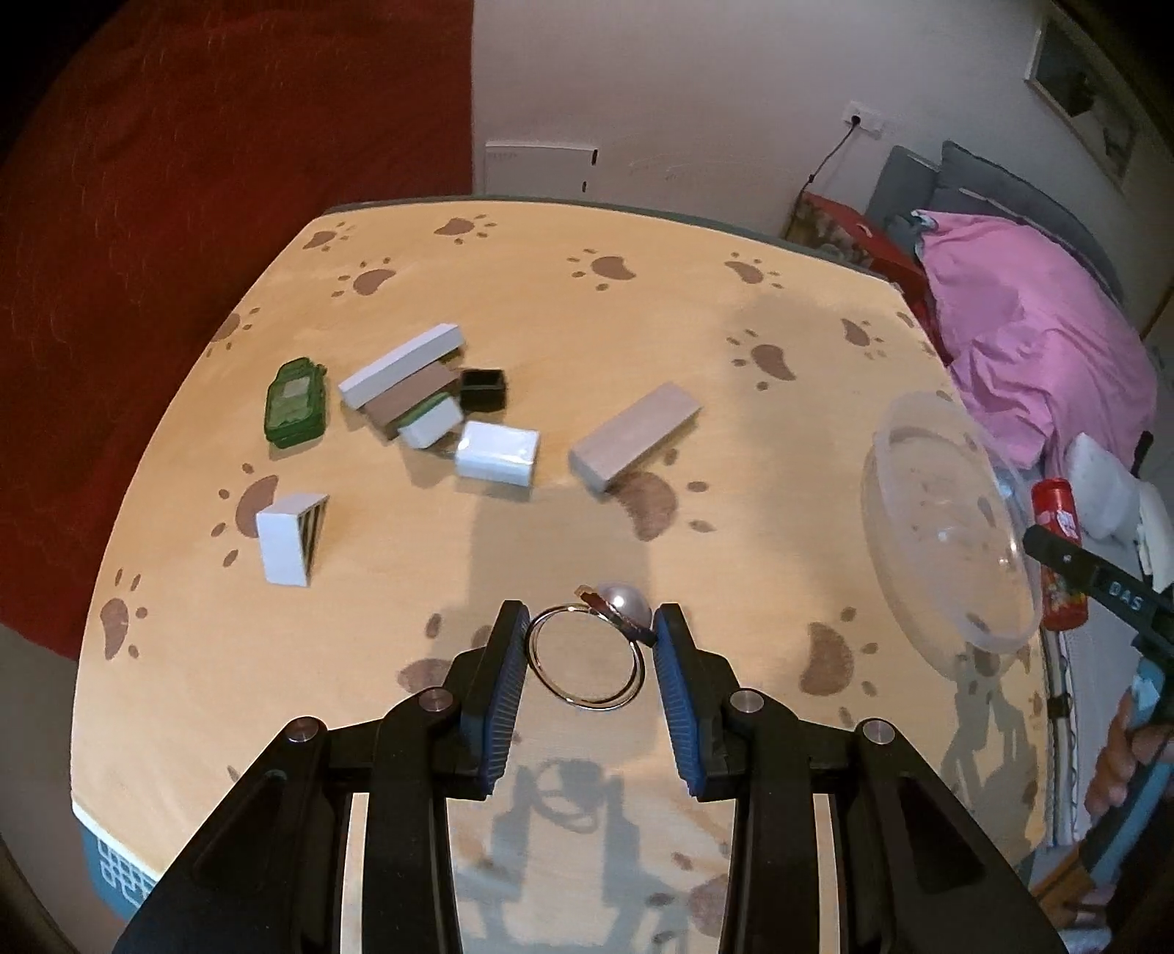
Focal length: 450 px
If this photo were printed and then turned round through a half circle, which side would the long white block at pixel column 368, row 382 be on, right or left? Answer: right
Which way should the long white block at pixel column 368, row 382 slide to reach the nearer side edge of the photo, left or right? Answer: left
